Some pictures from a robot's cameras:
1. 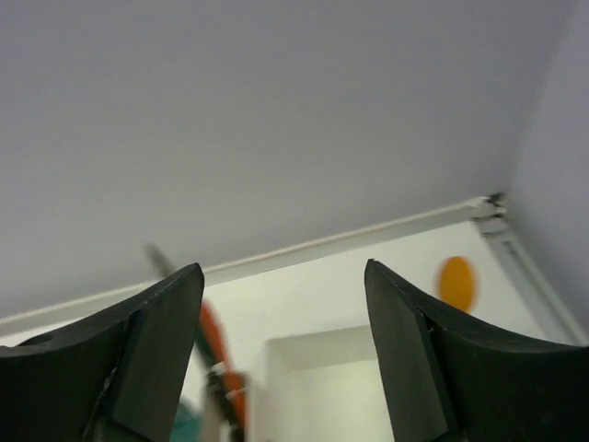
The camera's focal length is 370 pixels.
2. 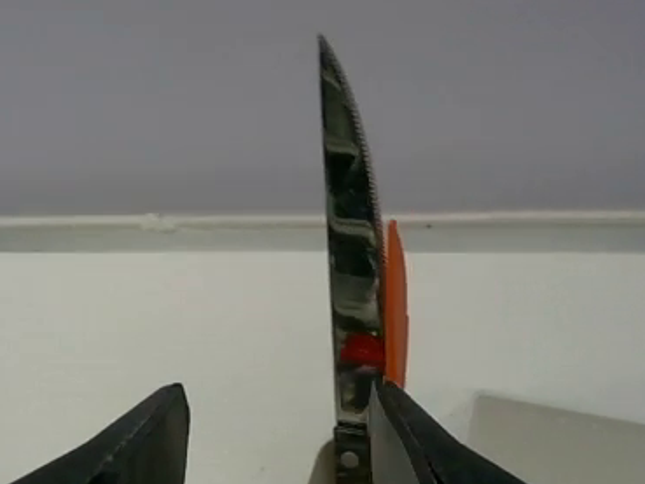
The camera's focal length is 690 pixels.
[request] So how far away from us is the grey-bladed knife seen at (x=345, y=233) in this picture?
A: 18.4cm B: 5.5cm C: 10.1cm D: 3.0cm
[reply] A
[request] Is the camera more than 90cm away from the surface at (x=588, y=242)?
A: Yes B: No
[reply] B
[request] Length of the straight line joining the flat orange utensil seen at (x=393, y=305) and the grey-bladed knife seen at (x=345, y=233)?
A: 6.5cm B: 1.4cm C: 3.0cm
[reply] C
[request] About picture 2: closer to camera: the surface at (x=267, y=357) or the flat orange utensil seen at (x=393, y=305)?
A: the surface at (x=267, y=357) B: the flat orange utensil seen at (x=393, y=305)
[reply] B
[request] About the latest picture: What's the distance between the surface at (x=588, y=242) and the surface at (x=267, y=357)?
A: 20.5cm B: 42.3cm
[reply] A
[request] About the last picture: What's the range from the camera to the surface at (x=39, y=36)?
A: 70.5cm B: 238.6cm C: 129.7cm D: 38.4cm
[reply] D
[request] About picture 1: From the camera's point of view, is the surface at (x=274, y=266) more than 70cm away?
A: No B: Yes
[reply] A
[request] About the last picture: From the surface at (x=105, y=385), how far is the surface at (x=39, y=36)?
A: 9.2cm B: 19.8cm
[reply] B
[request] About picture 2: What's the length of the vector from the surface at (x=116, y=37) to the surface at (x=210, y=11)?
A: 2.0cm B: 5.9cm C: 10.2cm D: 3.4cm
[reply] B
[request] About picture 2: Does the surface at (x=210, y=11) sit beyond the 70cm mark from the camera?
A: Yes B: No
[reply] B
